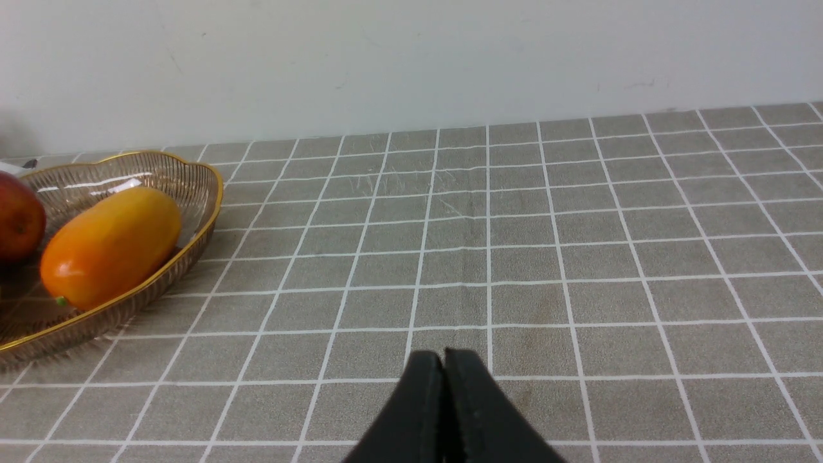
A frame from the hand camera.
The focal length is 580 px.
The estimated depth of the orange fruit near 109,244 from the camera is 0.37 m.
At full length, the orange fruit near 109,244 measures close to 0.11 m.
